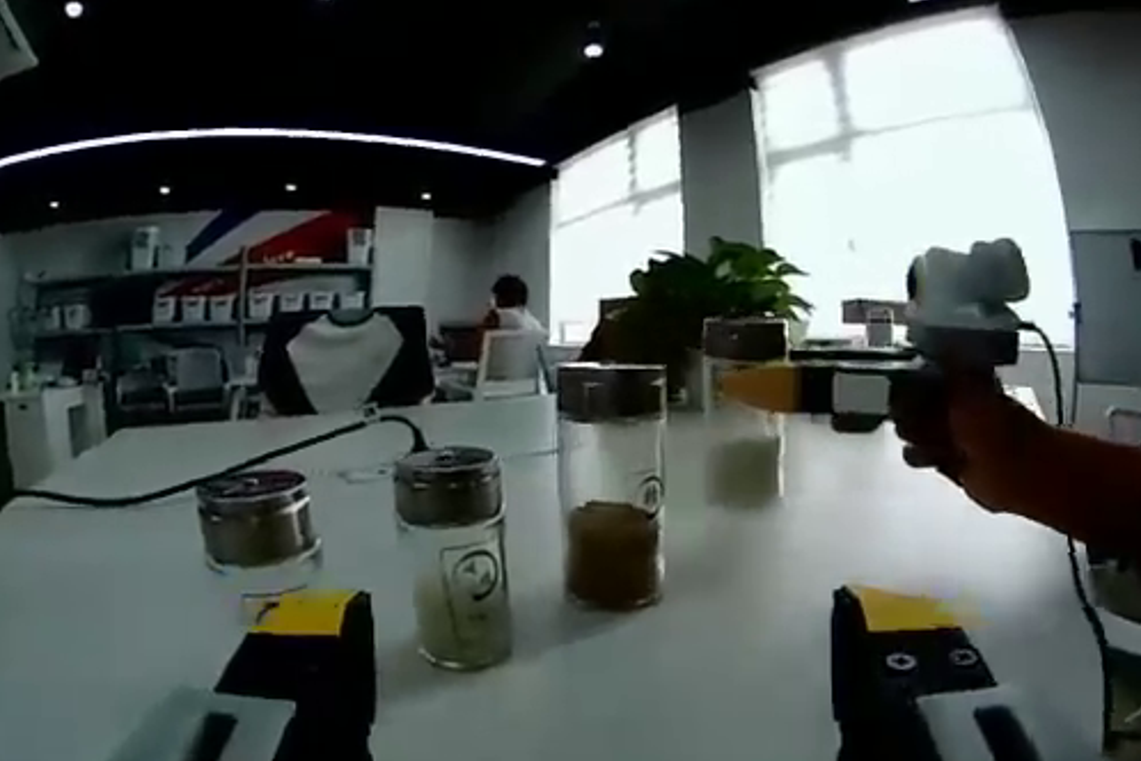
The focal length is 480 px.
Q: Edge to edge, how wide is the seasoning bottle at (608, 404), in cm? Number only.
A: 5.0
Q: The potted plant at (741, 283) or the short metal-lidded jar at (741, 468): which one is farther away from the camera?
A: potted plant
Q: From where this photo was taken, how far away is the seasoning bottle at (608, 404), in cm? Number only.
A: 21.6
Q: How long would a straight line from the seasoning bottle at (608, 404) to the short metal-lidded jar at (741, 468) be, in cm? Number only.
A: 11.6
